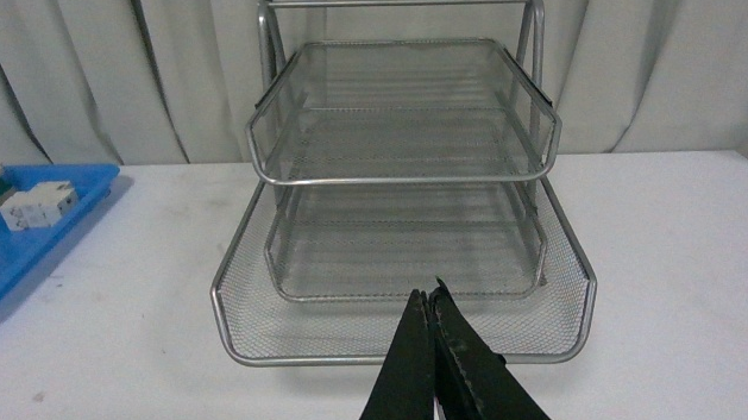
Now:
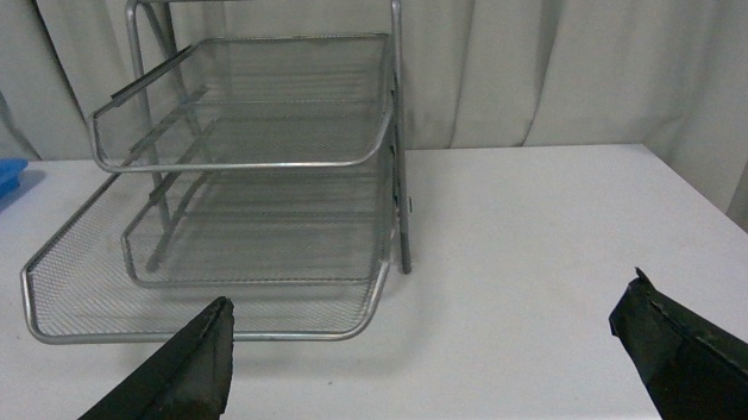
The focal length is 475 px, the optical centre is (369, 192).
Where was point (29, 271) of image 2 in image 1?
moved
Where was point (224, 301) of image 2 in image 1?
on the gripper
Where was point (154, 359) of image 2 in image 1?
on the gripper
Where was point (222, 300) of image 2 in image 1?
on the gripper
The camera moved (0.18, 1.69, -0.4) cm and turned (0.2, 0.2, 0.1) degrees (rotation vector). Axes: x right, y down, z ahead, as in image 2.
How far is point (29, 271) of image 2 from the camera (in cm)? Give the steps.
Same point in image 1: it moved, so can't triangulate
Depth by eye ≈ 32.2 cm
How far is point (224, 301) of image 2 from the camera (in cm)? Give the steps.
Same point in image 1: it moves with the camera, so can't triangulate
Depth by eye ≈ 9.5 cm
